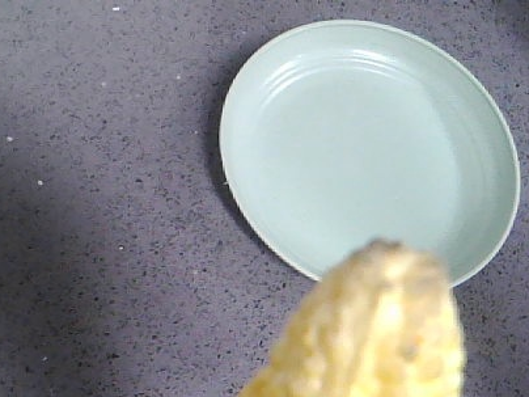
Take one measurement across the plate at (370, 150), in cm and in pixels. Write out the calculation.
True span ≈ 19.7 cm
Edge pixels: (221, 145), (516, 156)
Span in the image = √((516 − 221)² + (156 − 145)²) = 295 px
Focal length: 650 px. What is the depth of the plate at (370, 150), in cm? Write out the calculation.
Distance = focal length × true span / span in the image = 650 × 19.7 / 295 = 43.4 cm
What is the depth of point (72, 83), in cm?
41.0
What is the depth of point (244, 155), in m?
0.400
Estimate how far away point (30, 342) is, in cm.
35.2
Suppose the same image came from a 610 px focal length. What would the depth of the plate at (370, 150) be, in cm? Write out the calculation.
Distance = focal length × true span / span in the image = 610 × 19.7 / 295 = 40.7 cm
